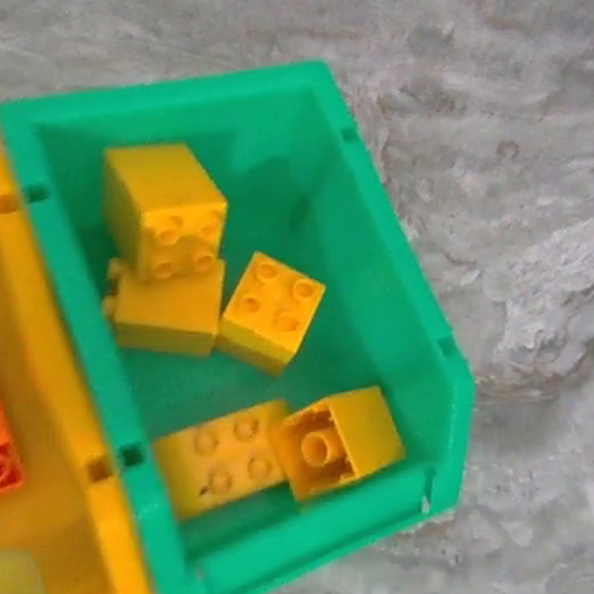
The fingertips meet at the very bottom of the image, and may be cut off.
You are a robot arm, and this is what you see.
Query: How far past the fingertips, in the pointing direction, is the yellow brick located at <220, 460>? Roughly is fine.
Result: ~15 cm
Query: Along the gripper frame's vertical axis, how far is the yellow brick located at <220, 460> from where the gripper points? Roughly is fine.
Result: Down: 8 cm
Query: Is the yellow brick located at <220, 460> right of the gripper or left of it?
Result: Left
